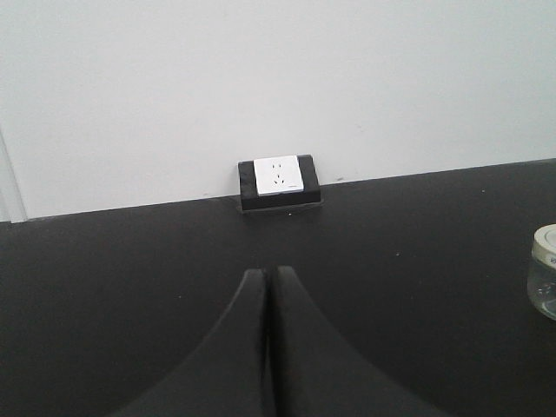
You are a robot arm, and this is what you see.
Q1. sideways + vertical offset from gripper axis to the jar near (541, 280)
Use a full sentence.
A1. The gripper should go 267 mm to the right and 165 mm down.

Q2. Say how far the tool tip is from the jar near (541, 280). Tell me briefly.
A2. About 403 mm from the jar near (541, 280).

